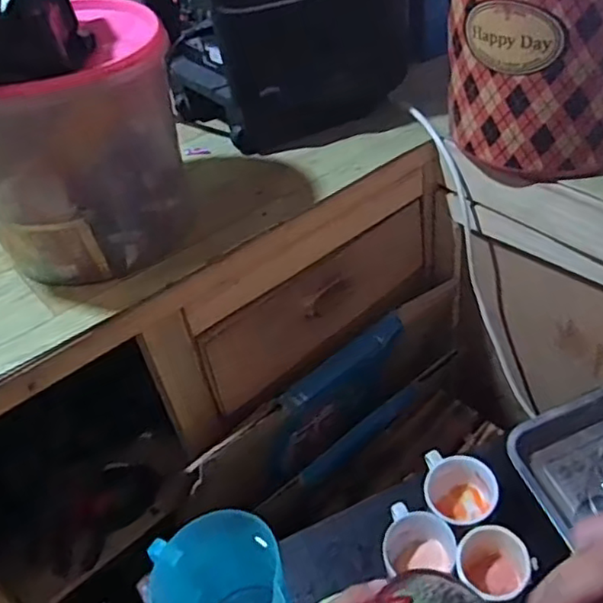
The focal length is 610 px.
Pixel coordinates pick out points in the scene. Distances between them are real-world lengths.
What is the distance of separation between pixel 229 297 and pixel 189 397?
140 millimetres

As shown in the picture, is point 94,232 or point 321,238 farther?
point 321,238

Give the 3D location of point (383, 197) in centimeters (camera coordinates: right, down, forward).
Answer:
(12.5, -15.9, 88.9)

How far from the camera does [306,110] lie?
2.945 feet

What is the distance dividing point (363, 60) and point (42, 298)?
54.2cm

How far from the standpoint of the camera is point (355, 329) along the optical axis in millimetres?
960

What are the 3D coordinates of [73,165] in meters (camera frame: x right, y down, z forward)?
(-0.227, -0.143, 0.658)

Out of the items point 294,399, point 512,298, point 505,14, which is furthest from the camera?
point 512,298

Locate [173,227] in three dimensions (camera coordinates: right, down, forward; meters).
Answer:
(-0.146, -0.092, 0.750)

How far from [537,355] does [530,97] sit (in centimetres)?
45.6

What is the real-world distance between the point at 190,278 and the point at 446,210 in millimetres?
441

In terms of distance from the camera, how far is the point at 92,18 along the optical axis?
0.712 m

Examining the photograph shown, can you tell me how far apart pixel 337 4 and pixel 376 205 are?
289mm

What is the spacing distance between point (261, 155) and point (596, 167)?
0.484 m

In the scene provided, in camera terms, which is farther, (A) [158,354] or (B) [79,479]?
(B) [79,479]

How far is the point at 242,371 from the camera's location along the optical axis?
85.5 centimetres

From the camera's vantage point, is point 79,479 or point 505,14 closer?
point 505,14

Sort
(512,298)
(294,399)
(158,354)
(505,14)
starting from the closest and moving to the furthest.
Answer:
(505,14)
(158,354)
(294,399)
(512,298)

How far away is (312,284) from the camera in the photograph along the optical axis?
0.859 meters

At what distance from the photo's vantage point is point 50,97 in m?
0.617

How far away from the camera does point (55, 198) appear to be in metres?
0.664

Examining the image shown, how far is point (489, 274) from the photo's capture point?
0.961 meters

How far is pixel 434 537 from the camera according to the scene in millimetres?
743
